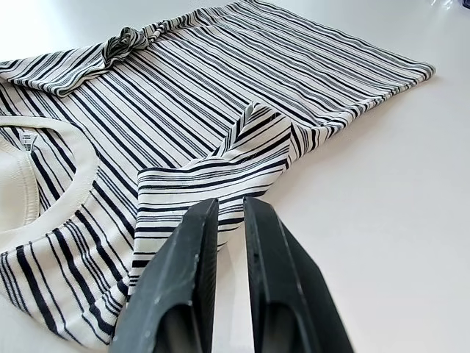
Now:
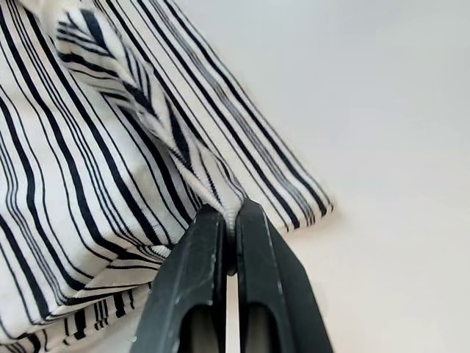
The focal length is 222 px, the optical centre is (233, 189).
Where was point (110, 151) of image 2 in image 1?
[311, 97]
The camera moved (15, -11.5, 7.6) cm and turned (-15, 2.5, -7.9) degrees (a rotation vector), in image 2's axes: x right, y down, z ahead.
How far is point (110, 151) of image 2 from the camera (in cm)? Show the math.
Match in image 1: (311, 97)
Lens distortion: small
Corrected for the turn = (311, 97) rotated by (15, -2.5, 7.9) degrees = (329, 35)
Parallax in x = 329 - 110 = 219 px
Pixels from centre = 329 - 233 = 96 px
Depth = (focal length * move right - pixels from centre * move ahead) / parallax = (222 * 15 - 96 * 7.6) / 219 = (3330 - 729.6) / 219 = 2600.4 / 219 = 11.9 cm
